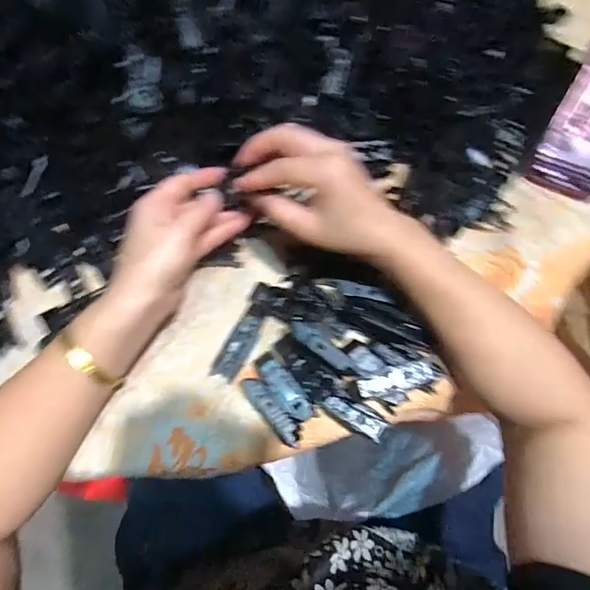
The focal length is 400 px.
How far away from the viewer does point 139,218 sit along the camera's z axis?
291mm

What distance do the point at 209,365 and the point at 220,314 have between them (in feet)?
0.151

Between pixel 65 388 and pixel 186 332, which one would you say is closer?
pixel 65 388

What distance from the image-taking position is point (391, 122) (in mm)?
394

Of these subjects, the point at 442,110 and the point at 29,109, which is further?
the point at 442,110

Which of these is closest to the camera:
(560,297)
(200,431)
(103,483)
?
(200,431)

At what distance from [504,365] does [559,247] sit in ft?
0.508

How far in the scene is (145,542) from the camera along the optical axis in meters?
0.481

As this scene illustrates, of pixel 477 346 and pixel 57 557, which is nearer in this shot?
pixel 477 346

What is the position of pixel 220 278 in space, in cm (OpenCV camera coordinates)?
(-6.8, -1.5, 37.0)

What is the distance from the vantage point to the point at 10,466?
0.886 feet

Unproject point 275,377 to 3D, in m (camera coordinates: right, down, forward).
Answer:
(-0.016, 0.068, 0.332)

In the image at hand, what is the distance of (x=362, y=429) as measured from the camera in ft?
1.055

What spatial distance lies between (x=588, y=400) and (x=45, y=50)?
489mm

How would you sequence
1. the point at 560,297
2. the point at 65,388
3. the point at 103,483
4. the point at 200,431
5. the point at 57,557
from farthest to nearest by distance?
the point at 57,557 > the point at 103,483 > the point at 560,297 > the point at 200,431 > the point at 65,388

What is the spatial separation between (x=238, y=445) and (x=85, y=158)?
0.276 m

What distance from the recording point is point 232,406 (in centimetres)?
32.9

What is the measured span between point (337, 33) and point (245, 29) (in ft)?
0.279

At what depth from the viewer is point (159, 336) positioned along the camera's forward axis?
0.349 m

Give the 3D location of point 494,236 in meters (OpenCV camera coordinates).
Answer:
(0.188, -0.055, 0.381)

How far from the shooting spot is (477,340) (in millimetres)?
307

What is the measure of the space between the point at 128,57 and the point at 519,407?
420 millimetres

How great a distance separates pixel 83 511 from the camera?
0.942 meters
